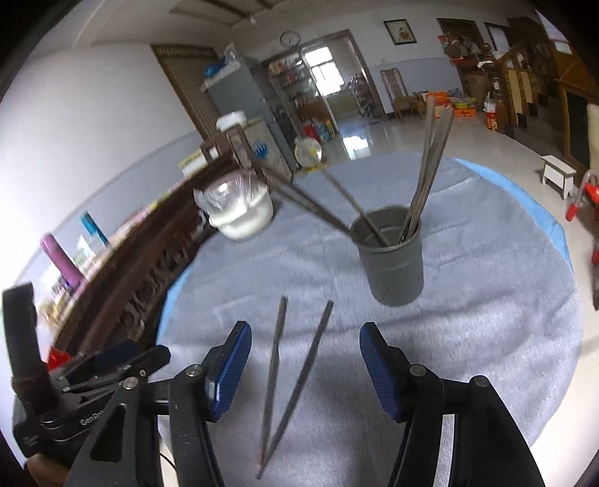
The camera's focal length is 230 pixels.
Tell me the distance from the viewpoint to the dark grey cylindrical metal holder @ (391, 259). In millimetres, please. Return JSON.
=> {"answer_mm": 216}
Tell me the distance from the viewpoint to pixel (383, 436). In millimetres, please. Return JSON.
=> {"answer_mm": 163}
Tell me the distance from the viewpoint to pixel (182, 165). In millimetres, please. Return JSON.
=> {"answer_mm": 1621}
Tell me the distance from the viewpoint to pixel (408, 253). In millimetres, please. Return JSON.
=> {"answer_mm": 211}
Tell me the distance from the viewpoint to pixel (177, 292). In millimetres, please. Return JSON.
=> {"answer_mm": 526}
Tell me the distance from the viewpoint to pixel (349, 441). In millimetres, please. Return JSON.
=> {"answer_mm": 172}
